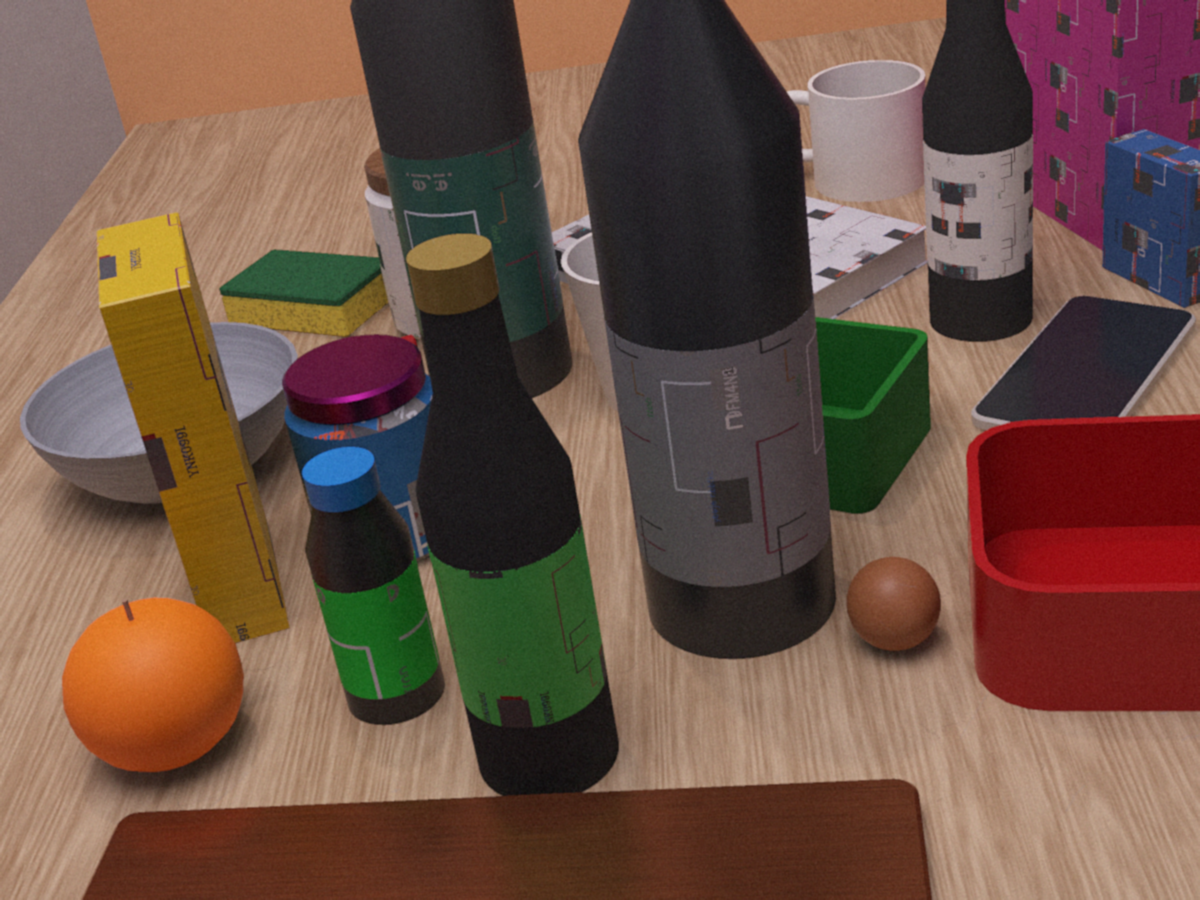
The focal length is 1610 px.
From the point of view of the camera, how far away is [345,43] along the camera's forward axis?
148.8 centimetres

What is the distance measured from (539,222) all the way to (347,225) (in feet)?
1.166

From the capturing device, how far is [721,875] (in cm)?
58.9

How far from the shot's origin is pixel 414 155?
87.3 centimetres

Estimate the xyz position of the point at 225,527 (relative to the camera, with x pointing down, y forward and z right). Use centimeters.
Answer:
(3.6, 74.6, -17.4)

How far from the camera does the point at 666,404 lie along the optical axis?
655 mm

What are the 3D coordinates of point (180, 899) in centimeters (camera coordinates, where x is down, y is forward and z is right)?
(17.2, 61.6, -16.1)

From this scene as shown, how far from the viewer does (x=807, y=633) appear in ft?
2.359

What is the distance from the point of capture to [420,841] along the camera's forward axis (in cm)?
62.6

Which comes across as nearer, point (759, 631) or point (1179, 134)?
point (759, 631)

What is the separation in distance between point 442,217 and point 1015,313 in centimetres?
33.3

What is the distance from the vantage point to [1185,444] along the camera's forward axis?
0.728 m

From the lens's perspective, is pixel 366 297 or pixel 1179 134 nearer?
pixel 1179 134

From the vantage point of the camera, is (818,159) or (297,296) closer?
(297,296)

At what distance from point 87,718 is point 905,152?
2.290ft

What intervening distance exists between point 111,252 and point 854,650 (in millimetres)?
380

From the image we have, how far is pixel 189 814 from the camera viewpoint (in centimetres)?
65.8
